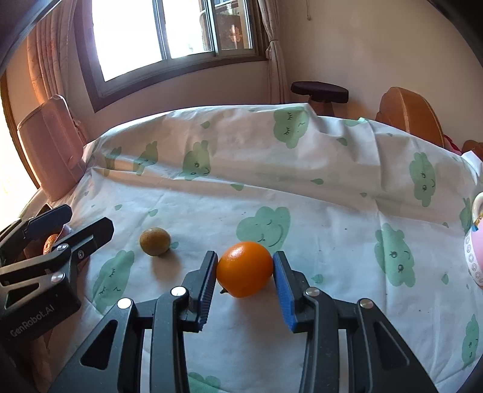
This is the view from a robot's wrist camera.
What depth direction, closer to the camera or farther from it, takes the large orange located at 245,266 to the cloth located at 366,205?
1: closer 2: farther
2
Which horizontal direction does the large orange located at 245,266 take toward the cloth located at 366,205 in this image, right or left?
1: right 2: left
1
Is a gripper opening of 16 mm too small to fit around the large orange located at 245,266?
1: Yes 2: No
1
On screen, must the large orange located at 245,266 move down or up to reach the cloth located at 366,205?
1: up 2: down
1
